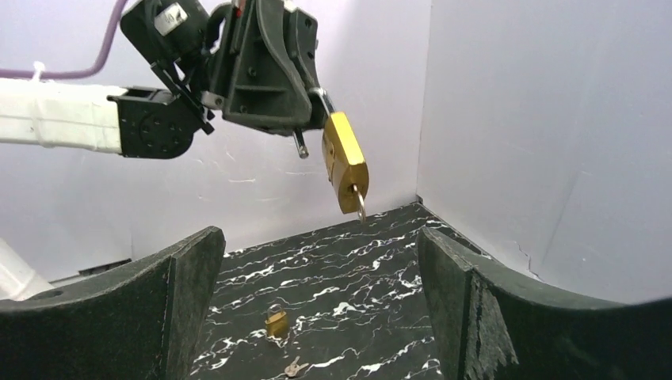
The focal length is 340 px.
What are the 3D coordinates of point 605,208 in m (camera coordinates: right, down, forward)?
(0.424, 0.024, 0.535)

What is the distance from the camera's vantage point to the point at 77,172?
2.058ft

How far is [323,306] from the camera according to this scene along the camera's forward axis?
2.043 feet

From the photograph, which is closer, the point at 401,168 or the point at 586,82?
the point at 586,82

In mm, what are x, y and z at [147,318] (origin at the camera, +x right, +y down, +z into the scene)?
(-49, 33, 89)

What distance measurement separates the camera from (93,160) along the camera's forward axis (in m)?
0.629

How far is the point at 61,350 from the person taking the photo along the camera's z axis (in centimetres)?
6.1

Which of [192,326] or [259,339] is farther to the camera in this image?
[259,339]

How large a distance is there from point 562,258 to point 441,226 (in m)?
0.291

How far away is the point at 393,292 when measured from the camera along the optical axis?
651mm

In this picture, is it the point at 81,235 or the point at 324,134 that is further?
the point at 81,235

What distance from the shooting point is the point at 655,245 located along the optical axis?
1.588 ft

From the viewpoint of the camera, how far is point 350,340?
1.828ft

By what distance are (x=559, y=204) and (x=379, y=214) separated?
413 mm

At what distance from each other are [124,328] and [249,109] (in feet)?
0.668

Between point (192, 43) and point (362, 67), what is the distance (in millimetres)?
534

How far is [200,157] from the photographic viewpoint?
0.707 metres

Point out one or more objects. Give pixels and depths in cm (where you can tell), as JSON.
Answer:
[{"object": "chunky brass padlock", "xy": [345, 161], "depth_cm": 17.8}, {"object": "loose silvery key", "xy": [293, 366]}, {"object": "tiny brass lock", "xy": [276, 324], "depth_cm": 56.2}]
